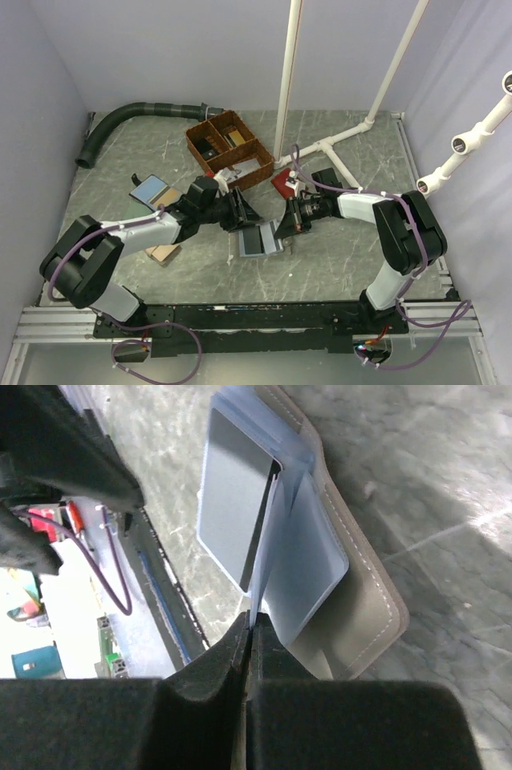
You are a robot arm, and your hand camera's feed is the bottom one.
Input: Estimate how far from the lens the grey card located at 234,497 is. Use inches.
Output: 7.0 inches.
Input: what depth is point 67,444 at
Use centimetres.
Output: 13.3 centimetres.
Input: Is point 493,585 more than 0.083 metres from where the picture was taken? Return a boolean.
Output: True
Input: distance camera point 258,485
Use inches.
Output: 6.2 inches.
